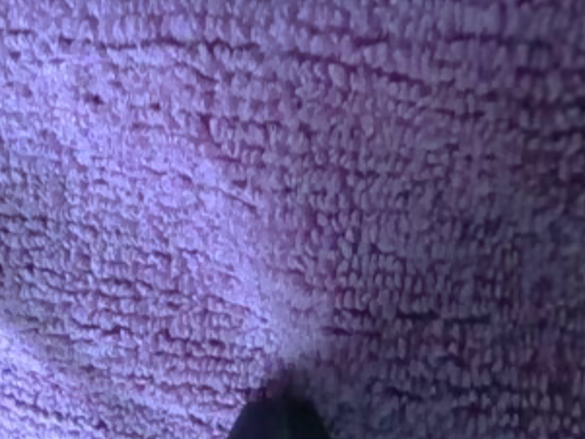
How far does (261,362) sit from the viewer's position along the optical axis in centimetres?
9.1

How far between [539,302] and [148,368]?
58 mm

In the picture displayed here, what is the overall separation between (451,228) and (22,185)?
6.3cm

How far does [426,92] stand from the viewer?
0.071 meters

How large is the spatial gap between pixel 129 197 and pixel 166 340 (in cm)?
2.3

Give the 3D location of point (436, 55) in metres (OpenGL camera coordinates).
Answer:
(0.016, 0.018, -0.070)

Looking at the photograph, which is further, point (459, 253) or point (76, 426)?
point (76, 426)

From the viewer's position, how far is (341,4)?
0.233 ft

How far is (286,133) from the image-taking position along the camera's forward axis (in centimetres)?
7.8

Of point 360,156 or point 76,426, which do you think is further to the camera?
point 76,426

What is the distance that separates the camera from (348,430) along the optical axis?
0.089 m

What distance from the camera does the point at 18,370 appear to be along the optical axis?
10.8cm

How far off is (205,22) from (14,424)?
0.271 feet

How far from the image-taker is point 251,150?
79 mm

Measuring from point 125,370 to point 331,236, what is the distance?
0.043 m

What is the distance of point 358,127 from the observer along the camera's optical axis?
7.5 centimetres

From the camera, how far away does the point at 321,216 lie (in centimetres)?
8.0

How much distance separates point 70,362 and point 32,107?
0.042 m

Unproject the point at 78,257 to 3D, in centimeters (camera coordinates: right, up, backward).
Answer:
(-3.3, -0.6, -9.6)

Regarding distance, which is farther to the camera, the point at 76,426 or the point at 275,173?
the point at 76,426

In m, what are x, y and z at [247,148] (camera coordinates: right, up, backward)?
(-0.006, 0.009, -0.080)
